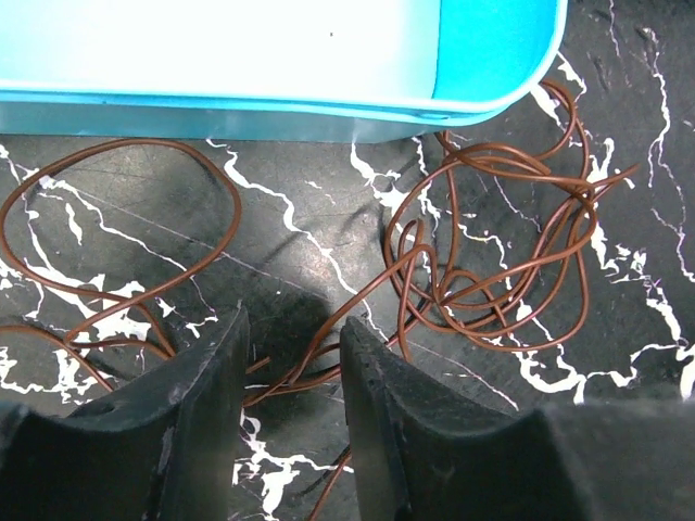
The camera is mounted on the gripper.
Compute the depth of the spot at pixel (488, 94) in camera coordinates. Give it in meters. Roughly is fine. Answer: 0.12 m
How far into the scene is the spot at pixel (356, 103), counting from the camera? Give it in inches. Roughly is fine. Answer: 4 in
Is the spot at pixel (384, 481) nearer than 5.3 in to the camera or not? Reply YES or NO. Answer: YES
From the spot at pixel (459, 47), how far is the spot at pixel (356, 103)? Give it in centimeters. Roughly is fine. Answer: 6 cm
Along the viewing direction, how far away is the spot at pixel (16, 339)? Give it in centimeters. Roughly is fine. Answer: 13 cm
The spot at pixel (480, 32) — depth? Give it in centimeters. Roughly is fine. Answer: 13 cm
